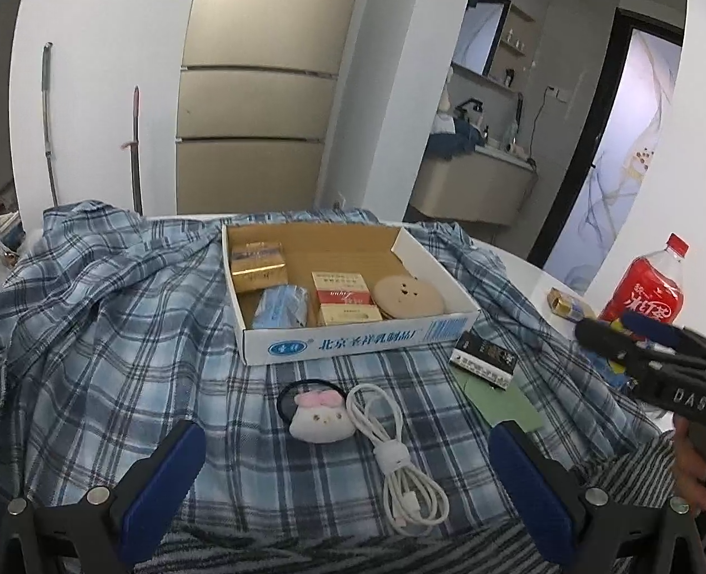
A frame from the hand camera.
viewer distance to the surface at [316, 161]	119.1 centimetres
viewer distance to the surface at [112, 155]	121.0 centimetres
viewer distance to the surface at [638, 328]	20.3 centimetres
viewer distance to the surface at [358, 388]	23.5 centimetres
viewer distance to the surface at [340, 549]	14.6 centimetres
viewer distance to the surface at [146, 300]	30.0 centimetres
